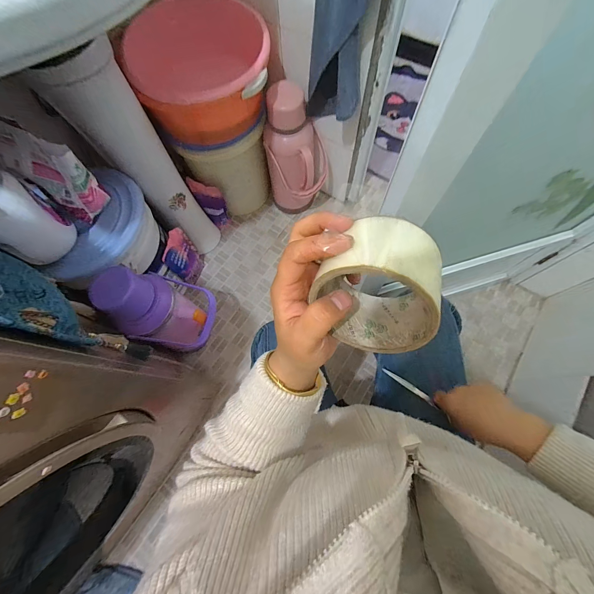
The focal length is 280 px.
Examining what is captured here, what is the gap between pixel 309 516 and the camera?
17.8 centimetres

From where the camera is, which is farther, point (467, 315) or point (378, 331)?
point (467, 315)

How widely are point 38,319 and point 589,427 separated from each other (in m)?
0.942

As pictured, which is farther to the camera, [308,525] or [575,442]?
[575,442]

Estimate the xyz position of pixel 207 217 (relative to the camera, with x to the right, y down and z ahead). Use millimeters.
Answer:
(-311, -276, 969)

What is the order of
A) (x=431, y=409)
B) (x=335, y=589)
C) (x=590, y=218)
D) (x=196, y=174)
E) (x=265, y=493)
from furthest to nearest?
(x=196, y=174)
(x=590, y=218)
(x=431, y=409)
(x=265, y=493)
(x=335, y=589)

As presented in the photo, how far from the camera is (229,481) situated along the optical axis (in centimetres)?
25.9

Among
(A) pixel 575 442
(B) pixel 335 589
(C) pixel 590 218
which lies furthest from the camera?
(C) pixel 590 218

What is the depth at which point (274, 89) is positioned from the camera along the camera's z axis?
0.699 meters

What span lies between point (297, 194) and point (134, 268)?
20.71 inches

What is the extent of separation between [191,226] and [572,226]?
99.6 centimetres

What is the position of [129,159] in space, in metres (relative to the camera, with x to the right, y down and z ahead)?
(-0.403, -0.331, 0.676)

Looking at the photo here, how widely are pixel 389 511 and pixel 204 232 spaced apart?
3.147ft

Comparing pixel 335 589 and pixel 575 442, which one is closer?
pixel 335 589

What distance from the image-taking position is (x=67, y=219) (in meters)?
0.604

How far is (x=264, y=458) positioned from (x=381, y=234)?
240 millimetres

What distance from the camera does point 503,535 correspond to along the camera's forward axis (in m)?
0.145

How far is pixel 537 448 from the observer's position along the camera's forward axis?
318mm

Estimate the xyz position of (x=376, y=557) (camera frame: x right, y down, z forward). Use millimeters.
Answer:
(39, 129, 138)

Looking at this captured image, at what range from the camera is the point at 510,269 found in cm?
84.8

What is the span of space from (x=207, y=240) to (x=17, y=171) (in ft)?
1.643

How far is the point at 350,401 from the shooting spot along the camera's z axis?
0.878m

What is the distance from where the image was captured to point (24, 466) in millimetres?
302
